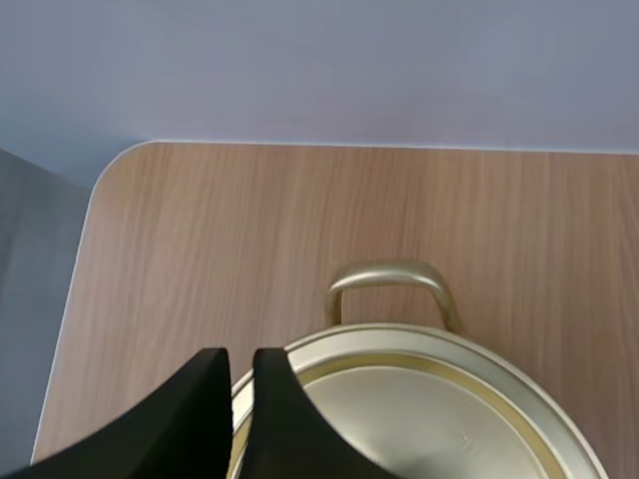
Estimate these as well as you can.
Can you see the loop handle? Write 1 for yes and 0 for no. 1
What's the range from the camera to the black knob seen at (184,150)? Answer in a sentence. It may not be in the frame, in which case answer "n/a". n/a
